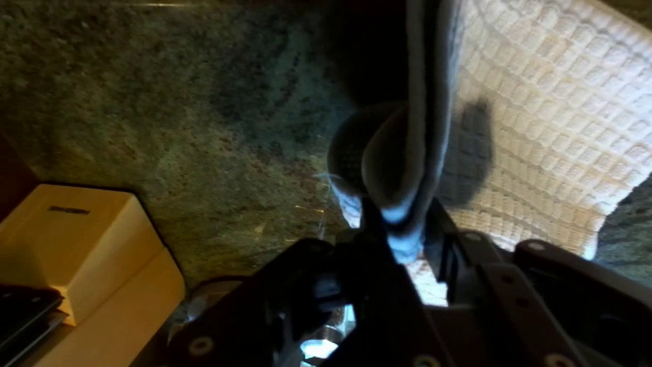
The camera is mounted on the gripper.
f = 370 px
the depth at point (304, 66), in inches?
10.2 in
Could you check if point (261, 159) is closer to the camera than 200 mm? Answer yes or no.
no
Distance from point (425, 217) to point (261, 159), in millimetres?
200 mm
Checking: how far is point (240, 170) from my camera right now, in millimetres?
337 mm
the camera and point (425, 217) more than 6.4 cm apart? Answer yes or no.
yes
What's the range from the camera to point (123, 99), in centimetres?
30.0 cm
